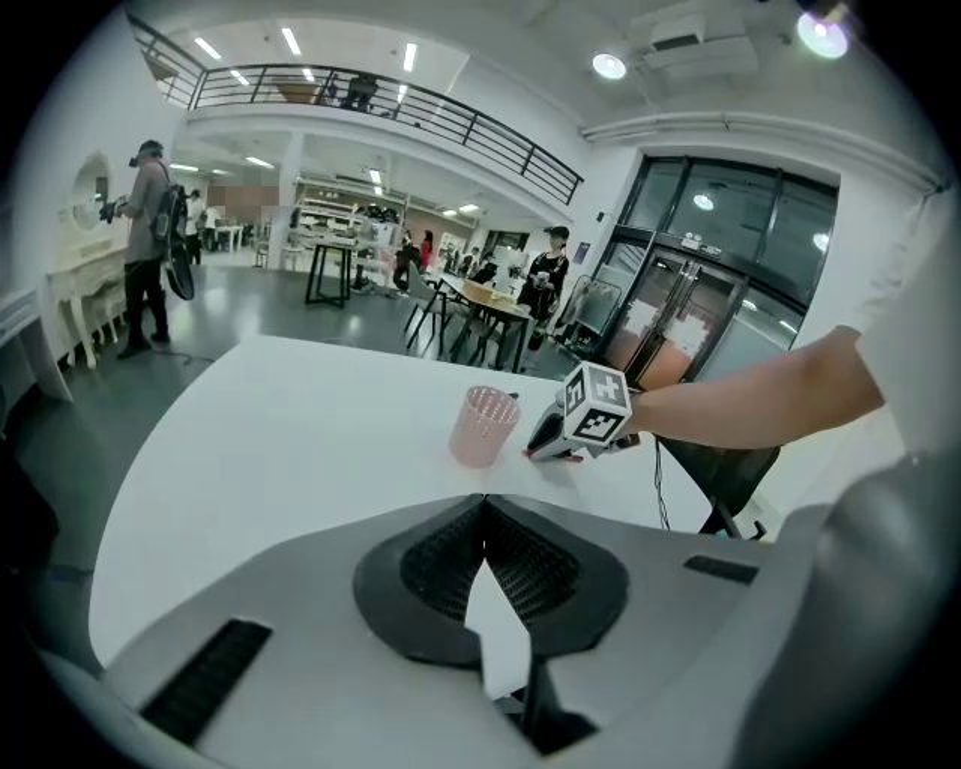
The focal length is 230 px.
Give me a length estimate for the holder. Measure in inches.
Approximately 5.1 in.

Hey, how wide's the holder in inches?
I'd say 3.0 in.

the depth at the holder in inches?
Estimated at 11.9 in.

